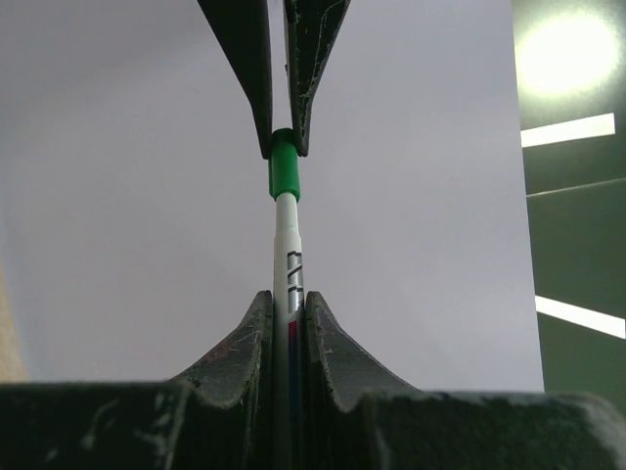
From the viewpoint of this shot, is the surface at (165, 162) under 28 centimeters away?
=> no
Please report the distance between the lens and the slim white plastic marker at (287, 235). [centimeters] Number only.
=> 14.9
how far away is the surface at (187, 90) from the camera in this shot
[centimeters] Number only.
=> 68.0
Tell me whether the surface at (59, 344) is closer to the camera than the surface at (411, 354).
=> yes
Is the surface at (206, 140) more in the foreground than the surface at (470, 151)?
=> yes
I want to know how far the surface at (154, 68) is from the camera. [centimeters] Number only.
=> 66.5
how far is the surface at (154, 68) from the slim white plastic marker at (287, 235) in real life
[centimeters] Number only.
=> 62.9
How long would a straight line from the surface at (206, 140) to the surface at (59, 344) be, in centimeters? Number only.
=> 40.6
